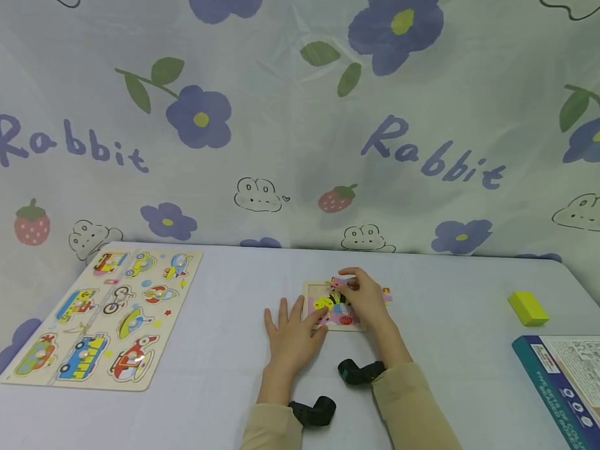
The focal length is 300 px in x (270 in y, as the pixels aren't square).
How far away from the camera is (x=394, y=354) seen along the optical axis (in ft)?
1.355

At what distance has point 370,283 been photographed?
0.495m

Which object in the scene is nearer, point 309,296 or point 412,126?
point 412,126

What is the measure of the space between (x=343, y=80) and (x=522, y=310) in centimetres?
51.8

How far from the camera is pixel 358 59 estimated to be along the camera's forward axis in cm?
37.7

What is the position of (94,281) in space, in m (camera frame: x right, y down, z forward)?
(-0.400, 0.122, 0.578)

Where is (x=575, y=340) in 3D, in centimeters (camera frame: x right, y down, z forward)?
(43.3, 20.1, 47.2)

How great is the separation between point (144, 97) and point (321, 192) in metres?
0.323

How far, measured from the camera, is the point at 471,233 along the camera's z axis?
0.594 metres

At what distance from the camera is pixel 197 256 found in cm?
63.4

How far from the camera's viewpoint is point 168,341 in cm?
48.7

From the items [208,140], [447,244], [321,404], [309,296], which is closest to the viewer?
[321,404]

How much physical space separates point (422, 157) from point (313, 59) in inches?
9.42

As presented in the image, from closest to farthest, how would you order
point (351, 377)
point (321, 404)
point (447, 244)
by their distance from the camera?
point (321, 404) < point (351, 377) < point (447, 244)

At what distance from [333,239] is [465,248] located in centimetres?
27.8

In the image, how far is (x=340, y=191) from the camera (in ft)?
1.810

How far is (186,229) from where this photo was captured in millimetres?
637

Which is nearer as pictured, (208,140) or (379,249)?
(208,140)

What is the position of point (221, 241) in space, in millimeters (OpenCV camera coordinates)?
(-175, 42, 661)

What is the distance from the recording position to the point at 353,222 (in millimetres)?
622

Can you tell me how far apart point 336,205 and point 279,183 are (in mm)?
127

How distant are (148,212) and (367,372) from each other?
1.716ft

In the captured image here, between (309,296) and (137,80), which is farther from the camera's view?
(309,296)
